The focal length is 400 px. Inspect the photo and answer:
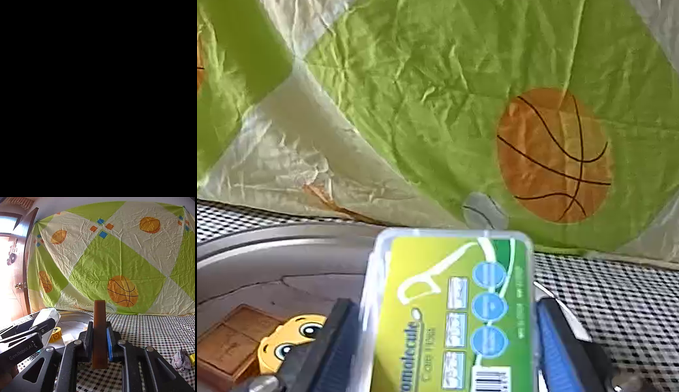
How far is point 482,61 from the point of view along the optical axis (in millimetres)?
426

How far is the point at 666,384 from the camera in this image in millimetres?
266

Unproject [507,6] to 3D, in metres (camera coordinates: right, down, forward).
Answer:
(0.077, -0.213, 0.408)

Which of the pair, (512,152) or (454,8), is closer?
(454,8)

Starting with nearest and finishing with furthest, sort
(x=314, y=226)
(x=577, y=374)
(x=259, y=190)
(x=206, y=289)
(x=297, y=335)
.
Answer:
(x=577, y=374)
(x=297, y=335)
(x=206, y=289)
(x=314, y=226)
(x=259, y=190)

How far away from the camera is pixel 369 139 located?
0.47m

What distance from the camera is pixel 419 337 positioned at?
0.10m

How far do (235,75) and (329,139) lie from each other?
0.15m

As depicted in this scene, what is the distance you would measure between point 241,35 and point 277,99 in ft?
0.32

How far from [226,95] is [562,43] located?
411mm

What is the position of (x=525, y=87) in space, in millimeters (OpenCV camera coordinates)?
(99, -124, 434)

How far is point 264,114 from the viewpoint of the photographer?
455 mm

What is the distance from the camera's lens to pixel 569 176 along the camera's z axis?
1.522ft

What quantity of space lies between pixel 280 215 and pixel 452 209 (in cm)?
22.3

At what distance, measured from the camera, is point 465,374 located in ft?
0.32

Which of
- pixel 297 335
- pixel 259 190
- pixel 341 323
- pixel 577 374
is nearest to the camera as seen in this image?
pixel 577 374

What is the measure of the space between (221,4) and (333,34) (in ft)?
0.54

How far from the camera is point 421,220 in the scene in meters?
0.51

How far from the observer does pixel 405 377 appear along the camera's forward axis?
9.7 cm

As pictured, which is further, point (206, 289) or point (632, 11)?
point (632, 11)

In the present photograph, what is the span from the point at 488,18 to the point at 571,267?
319mm

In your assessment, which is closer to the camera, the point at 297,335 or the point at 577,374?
the point at 577,374

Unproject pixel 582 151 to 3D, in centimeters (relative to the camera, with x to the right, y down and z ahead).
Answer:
(17.3, -5.3, 45.5)
